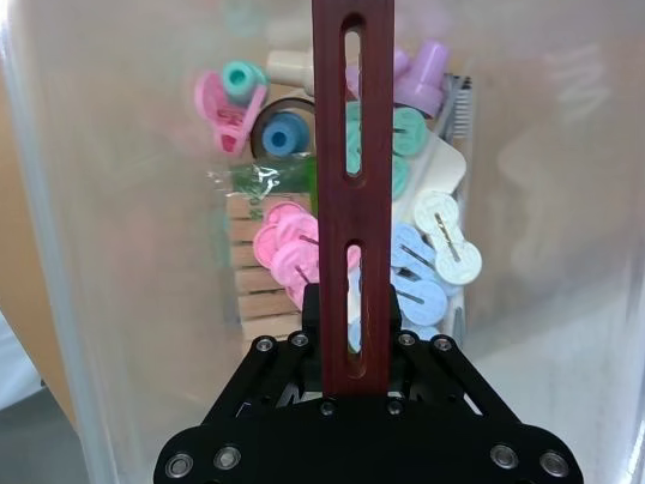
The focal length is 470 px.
The z-distance from the camera to the spot at column 18, row 327 is 39.3 centimetres.
From the lens, the spot at column 393, row 437 is about 11.2 centimetres away.
Of the spot at column 414, row 437 and the spot at column 4, row 242, the more distant from the viewpoint is the spot at column 4, row 242.
Between the spot at column 31, row 268 and the spot at column 11, row 373, the one more in the foreground is the spot at column 31, row 268.
From the lens, the spot at column 46, row 316 is about 39.1 centimetres away.
The 3D distance between the spot at column 393, row 437 and the spot at column 46, row 316 comes to 37.6 centimetres.
